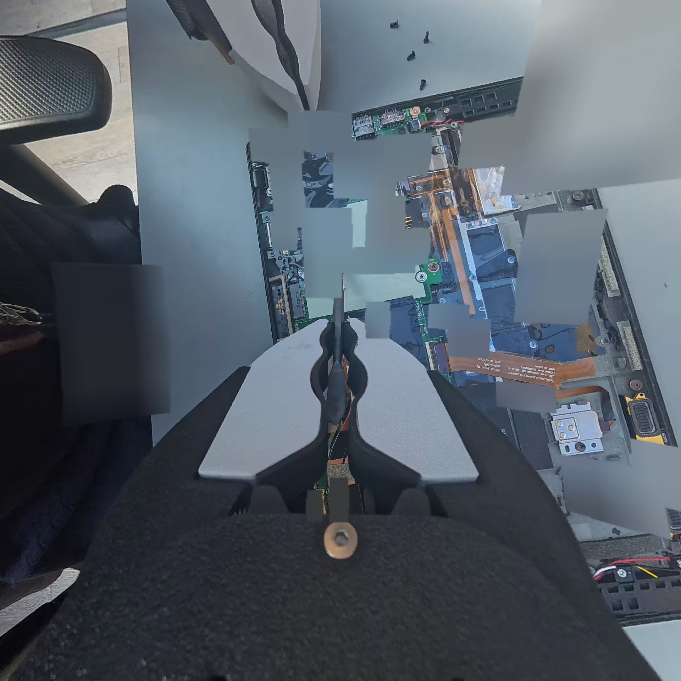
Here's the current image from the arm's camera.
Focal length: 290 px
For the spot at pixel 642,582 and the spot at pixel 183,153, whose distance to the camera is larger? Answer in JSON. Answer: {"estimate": "spot at pixel 183,153"}
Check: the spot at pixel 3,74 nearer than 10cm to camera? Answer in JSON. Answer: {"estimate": false}
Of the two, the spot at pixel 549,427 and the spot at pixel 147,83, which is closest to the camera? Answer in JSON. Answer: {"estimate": "spot at pixel 549,427"}
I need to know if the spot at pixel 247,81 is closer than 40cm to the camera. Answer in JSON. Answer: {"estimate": true}
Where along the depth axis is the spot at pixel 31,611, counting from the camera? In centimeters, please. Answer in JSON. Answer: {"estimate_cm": 95}
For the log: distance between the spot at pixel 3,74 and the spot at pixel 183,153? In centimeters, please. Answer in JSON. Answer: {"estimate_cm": 18}
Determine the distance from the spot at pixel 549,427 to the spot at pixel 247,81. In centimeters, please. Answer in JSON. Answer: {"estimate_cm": 32}
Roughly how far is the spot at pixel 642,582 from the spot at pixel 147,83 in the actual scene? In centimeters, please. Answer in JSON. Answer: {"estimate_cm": 46}
